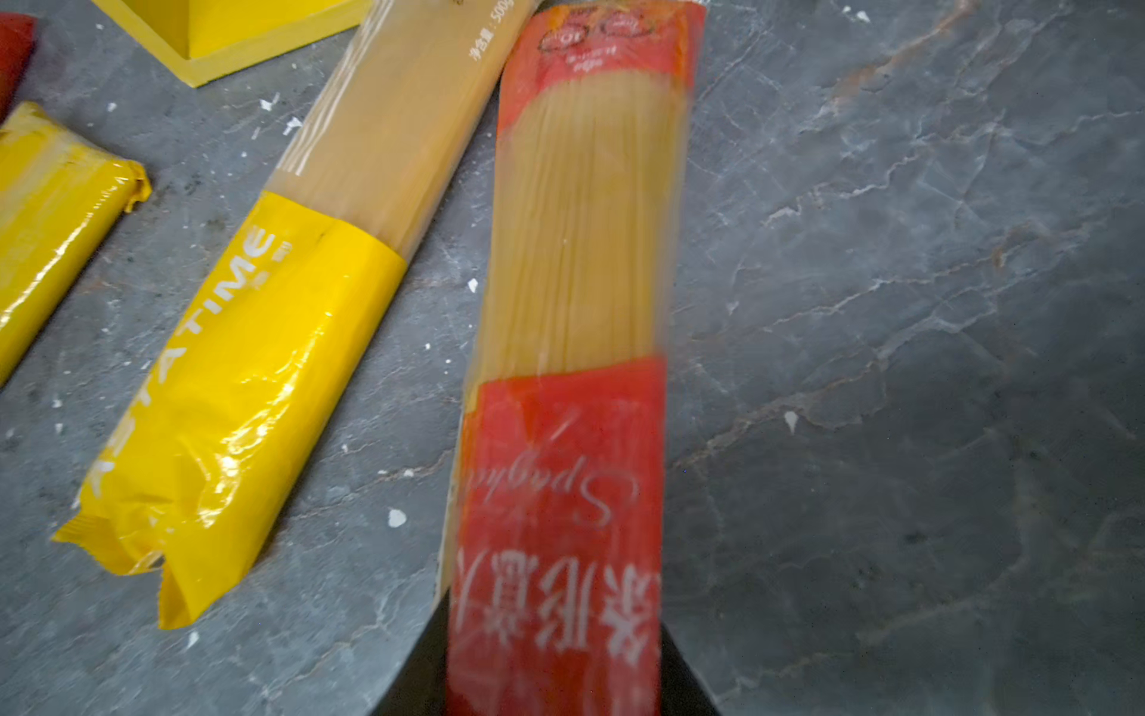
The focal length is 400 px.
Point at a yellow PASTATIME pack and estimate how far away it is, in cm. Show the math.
Location: (192, 473)
Edges: (155, 363), (307, 456)
Size in the image = sqrt((307 - 155)**2 + (456 - 363)**2) = 178 px
True size ~ 6.9 cm
Depth = focal length * true size / size in the image = 400 * 6.9 / 178 = 15.5 cm
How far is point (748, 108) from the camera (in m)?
0.178
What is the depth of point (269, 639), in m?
0.162
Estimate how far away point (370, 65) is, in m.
0.182
